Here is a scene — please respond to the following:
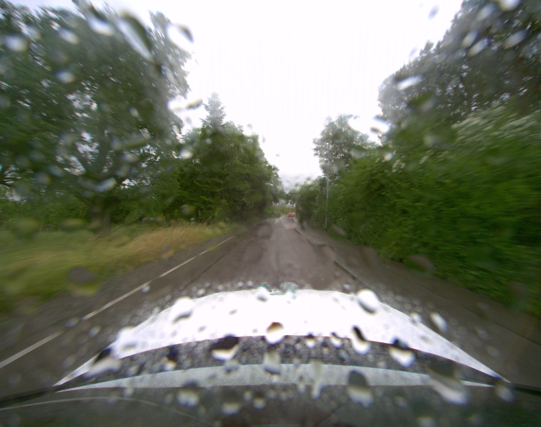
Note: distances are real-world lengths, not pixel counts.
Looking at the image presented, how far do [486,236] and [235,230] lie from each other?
15.5m

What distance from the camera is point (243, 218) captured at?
24223mm

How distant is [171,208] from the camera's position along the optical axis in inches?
654

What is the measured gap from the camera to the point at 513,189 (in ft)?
10.7

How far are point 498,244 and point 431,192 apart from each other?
1.56 meters

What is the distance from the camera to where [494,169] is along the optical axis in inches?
141

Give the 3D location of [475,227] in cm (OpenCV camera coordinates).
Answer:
(359, 27, 360)

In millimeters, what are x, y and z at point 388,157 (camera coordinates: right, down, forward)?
(4134, -1948, 7331)

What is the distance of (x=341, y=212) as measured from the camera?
436 inches

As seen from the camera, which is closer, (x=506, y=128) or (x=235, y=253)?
(x=506, y=128)

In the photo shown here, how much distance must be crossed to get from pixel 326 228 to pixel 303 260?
773cm

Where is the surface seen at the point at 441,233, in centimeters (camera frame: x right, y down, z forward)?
(351, 44, 426)

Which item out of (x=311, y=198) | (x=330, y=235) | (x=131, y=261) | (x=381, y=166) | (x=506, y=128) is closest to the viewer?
(x=506, y=128)

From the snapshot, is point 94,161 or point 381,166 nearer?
point 381,166

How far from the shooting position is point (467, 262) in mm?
3736

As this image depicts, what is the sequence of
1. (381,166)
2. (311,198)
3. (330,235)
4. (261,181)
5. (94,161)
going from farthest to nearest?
(311,198) > (261,181) > (330,235) > (94,161) > (381,166)

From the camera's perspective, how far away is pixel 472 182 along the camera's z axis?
3742mm

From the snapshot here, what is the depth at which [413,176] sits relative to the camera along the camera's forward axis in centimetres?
542

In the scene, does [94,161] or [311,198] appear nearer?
[94,161]

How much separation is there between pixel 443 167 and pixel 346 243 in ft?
17.8

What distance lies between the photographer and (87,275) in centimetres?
451

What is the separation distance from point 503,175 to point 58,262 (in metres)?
8.38

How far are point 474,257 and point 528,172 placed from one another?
1575mm
